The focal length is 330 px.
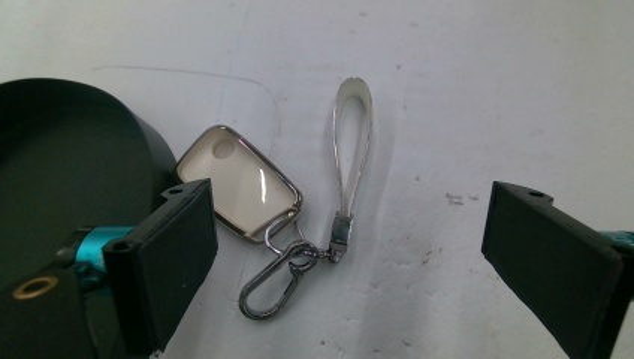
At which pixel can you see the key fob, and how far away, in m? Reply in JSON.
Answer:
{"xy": [239, 192], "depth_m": 0.164}

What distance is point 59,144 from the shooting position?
194 mm

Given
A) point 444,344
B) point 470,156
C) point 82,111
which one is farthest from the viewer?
point 82,111

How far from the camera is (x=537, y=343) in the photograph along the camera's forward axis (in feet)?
0.47

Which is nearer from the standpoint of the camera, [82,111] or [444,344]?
[444,344]

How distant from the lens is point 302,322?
155 mm

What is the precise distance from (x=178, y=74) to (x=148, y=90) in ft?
0.07

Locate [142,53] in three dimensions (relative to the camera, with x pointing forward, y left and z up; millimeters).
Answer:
(211, 114, 83)

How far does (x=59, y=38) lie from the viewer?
0.725ft

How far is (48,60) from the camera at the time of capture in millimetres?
216

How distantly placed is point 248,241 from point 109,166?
0.10 metres

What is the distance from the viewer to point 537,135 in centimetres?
16.9

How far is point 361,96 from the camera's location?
7.27 inches

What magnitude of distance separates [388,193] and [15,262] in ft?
0.67

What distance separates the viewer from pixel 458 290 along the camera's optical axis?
0.499ft

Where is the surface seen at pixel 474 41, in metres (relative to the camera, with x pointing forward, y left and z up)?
(0.189, -0.092, 0.081)

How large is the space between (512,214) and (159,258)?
8.7 cm

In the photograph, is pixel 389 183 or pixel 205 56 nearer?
pixel 389 183
